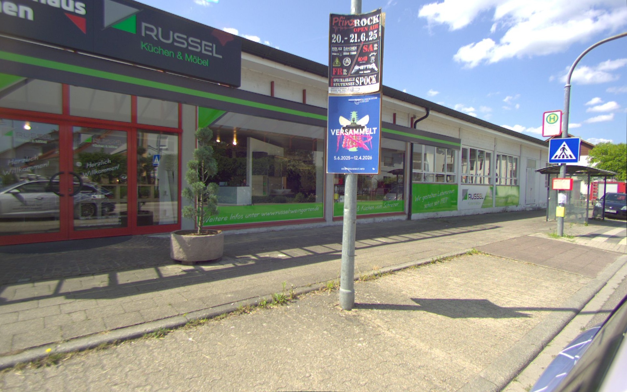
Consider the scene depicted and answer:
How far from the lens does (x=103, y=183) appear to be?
9.96m

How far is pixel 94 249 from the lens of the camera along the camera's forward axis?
531 centimetres

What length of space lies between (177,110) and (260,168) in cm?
293

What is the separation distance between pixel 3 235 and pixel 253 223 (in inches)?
202

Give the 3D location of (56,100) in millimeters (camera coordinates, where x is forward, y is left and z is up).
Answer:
(5881, 4594, 1602)

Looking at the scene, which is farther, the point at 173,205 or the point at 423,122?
the point at 423,122

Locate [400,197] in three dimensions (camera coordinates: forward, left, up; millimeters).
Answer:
(13422, -3757, -212)

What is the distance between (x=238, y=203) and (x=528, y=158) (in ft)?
72.8

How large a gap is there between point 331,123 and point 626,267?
285 inches

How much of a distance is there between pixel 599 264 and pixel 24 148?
16.0 m

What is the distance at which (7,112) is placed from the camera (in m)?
5.45

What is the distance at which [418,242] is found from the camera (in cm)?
752

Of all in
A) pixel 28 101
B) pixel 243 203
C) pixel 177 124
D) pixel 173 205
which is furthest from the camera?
pixel 243 203

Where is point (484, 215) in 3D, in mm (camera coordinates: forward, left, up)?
(15797, -8552, -1108)

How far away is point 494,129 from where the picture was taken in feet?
56.0

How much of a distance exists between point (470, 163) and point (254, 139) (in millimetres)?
12426

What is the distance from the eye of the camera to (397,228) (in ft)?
33.4

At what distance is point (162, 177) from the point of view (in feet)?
24.7

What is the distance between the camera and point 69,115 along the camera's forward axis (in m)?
5.97

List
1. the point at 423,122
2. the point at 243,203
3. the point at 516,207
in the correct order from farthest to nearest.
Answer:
the point at 516,207 → the point at 423,122 → the point at 243,203

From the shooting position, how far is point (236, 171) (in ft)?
31.3

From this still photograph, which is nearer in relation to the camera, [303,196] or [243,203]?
[243,203]

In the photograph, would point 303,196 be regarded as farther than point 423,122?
Yes
